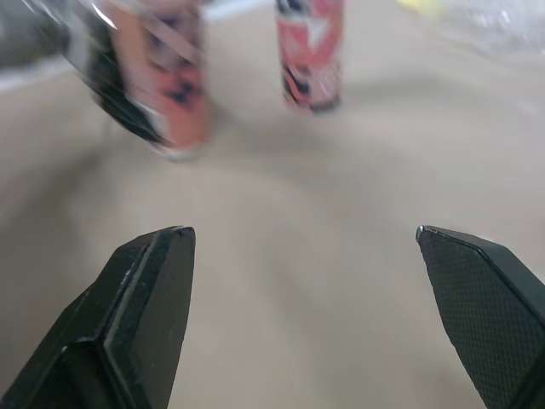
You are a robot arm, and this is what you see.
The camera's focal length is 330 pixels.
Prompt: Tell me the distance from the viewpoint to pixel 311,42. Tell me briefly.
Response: From the lens, pixel 311,42 is about 31.2 cm away.

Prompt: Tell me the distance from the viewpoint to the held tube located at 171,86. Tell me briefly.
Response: From the lens, the held tube located at 171,86 is about 26.6 cm away.

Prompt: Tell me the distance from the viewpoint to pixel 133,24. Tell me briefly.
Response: From the lens, pixel 133,24 is about 23.3 cm away.

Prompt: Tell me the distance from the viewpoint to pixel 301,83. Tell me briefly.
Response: From the lens, pixel 301,83 is about 34.2 cm away.

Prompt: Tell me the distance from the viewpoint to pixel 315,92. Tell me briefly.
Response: From the lens, pixel 315,92 is about 34.9 cm away.

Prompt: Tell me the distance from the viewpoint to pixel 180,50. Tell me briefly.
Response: From the lens, pixel 180,50 is about 25.3 cm away.

